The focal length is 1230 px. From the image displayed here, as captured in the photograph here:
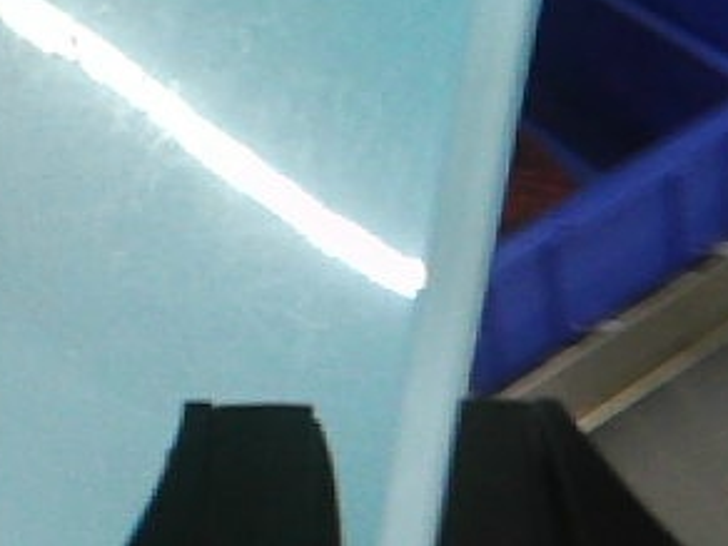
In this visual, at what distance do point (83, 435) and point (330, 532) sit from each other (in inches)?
3.84

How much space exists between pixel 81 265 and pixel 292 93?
4.1cm

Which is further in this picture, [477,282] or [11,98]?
[11,98]

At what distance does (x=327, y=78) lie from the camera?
18.7 centimetres

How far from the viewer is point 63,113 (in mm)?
190

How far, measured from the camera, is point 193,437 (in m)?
0.105

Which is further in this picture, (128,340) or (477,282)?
(128,340)

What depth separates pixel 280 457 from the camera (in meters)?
0.102

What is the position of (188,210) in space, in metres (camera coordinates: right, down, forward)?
(-0.027, -0.009, 0.186)

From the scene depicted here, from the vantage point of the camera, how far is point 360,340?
0.592 ft

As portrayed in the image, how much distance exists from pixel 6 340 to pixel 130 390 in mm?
20

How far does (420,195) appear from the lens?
0.184 meters

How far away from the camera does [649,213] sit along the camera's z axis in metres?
1.094

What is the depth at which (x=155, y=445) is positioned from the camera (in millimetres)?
186

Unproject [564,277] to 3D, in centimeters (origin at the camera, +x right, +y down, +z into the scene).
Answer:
(17.6, 0.4, 108.9)

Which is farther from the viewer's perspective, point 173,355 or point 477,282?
point 173,355

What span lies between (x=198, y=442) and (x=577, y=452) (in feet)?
0.102

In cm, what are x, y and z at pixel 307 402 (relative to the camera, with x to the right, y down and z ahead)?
(-0.8, 1.8, 18.0)

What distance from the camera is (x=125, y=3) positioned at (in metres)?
0.191

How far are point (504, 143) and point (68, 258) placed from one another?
0.085 metres
